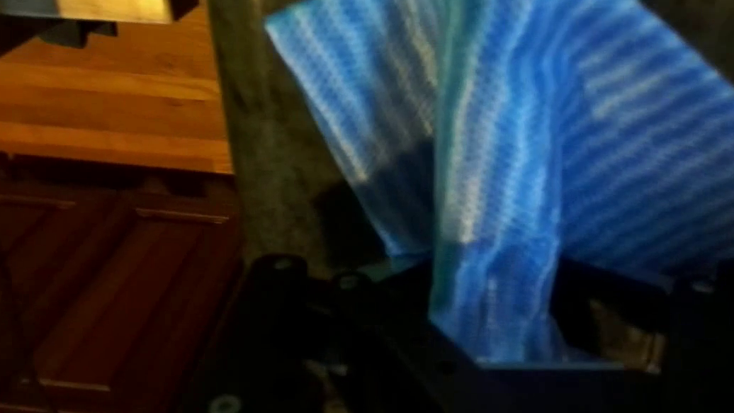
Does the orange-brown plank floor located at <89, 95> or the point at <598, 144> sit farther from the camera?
The orange-brown plank floor located at <89, 95>
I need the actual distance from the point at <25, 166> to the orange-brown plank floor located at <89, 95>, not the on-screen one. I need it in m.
~0.31 meters
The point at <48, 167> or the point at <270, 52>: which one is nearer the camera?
The point at <270, 52>
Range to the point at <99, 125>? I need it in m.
~1.34 meters
